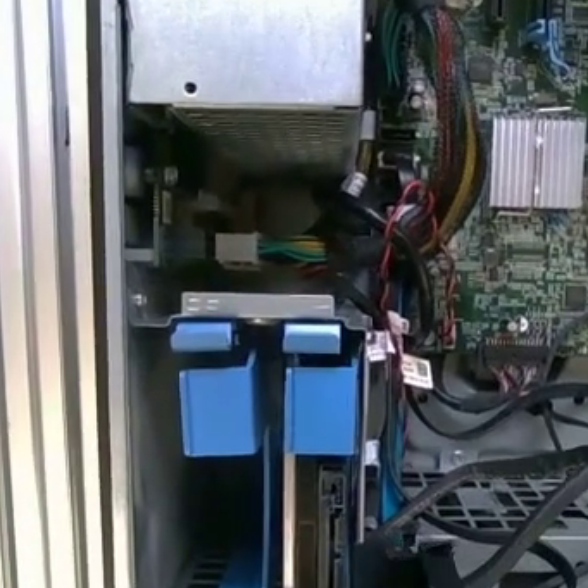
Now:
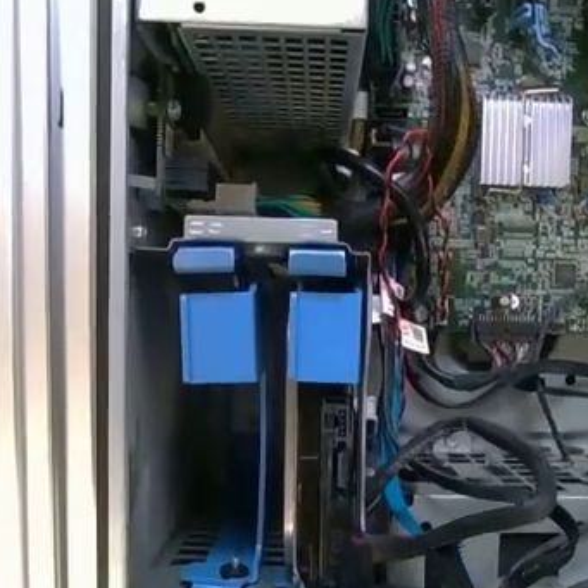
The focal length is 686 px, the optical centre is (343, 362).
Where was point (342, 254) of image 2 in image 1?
[337, 331]
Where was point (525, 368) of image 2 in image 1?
[532, 392]
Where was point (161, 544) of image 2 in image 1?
[170, 585]
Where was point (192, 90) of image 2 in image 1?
[189, 145]
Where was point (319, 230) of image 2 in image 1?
[316, 305]
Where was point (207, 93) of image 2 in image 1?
[205, 144]
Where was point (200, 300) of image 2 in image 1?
[198, 377]
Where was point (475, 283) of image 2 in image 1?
[483, 306]
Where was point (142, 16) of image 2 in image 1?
[133, 98]
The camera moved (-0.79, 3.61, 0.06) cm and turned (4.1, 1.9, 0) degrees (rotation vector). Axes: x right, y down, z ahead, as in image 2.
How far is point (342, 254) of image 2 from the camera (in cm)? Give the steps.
Same point in image 1: (337, 331)
Lens distortion: small
Corrected for the turn = (337, 331) rotated by (-4.1, -1.9, 0) degrees = (314, 380)
Shift in y = 380 - 254 = 126 px
Pixels from centre = 380 - 362 = 18 px
Depth = (focal length * move down - pixels from centre * move ahead) / shift = (686 * 3.61 - 18 * 0.06) / 126 = (2476.46 - 1.08) / 126 = 2475.38 / 126 = 19.6 cm
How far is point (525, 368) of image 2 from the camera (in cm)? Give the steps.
Same point in image 1: (532, 392)
Lens distortion: small
Corrected for the turn = (532, 392) rotated by (-4.1, -1.9, 0) degrees = (509, 441)
Shift in y = 441 - 368 = 73 px
Pixels from centre = 441 - 362 = 79 px
Depth = (focal length * move down - pixels from centre * move ahead) / shift = (686 * 3.61 - 79 * 0.06) / 73 = (2476.46 - 4.74) / 73 = 2471.72 / 73 = 33.9 cm
